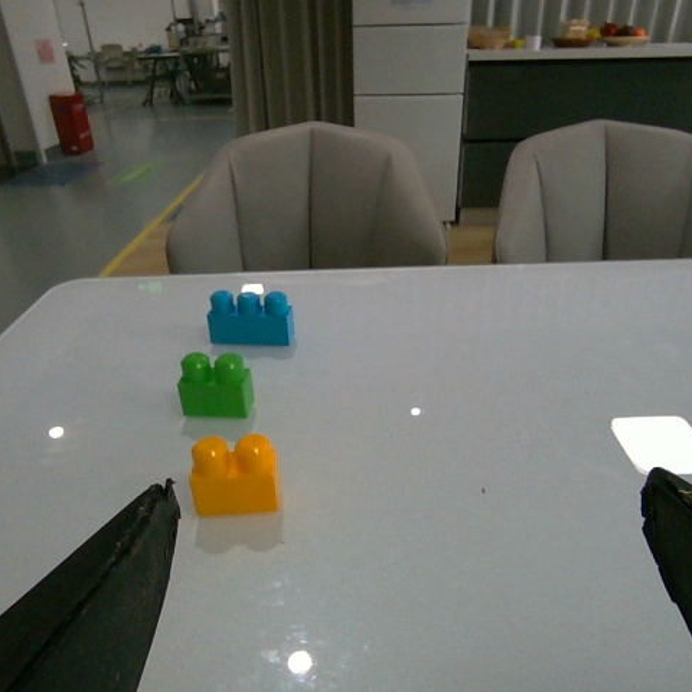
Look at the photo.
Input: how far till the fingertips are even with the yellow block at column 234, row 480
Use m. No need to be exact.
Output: 0.24 metres
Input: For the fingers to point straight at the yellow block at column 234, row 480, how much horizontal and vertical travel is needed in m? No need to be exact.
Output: 0.09 metres left, 0.22 metres down
